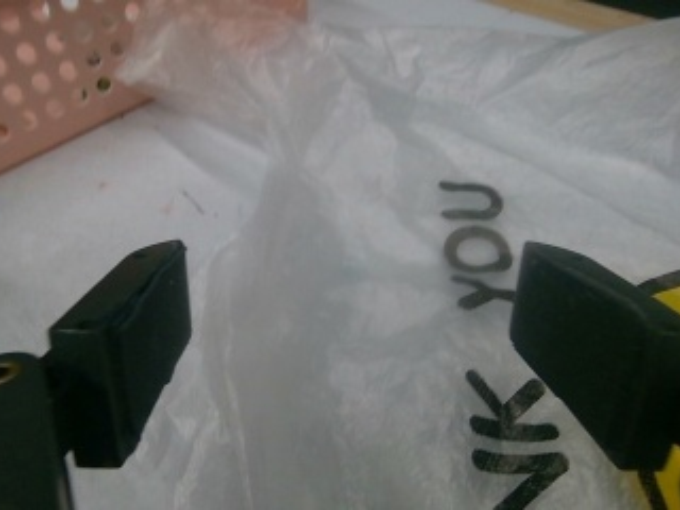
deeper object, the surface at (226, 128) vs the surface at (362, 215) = surface at (226, 128)
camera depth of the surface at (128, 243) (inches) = 8
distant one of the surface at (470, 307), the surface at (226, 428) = surface at (470, 307)
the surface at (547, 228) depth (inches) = 8
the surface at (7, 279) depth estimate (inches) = 8
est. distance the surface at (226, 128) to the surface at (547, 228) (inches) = 7
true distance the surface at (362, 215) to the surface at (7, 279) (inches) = 6
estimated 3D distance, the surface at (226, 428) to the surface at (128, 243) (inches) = 4
